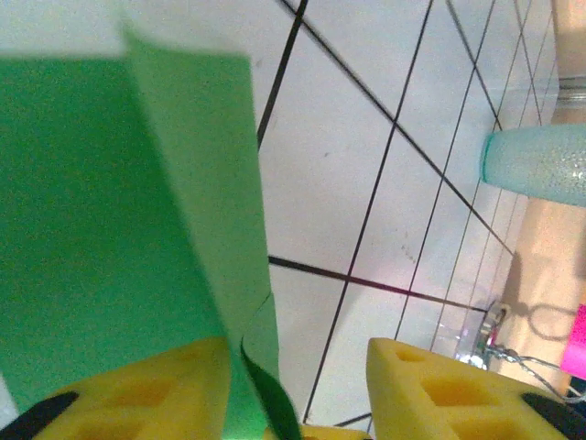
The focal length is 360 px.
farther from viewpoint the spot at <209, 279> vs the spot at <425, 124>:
the spot at <425, 124>
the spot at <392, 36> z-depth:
20.3 cm
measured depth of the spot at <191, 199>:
12.3 cm
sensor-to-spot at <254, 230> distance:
15.0 cm
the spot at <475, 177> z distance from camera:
36.4 cm
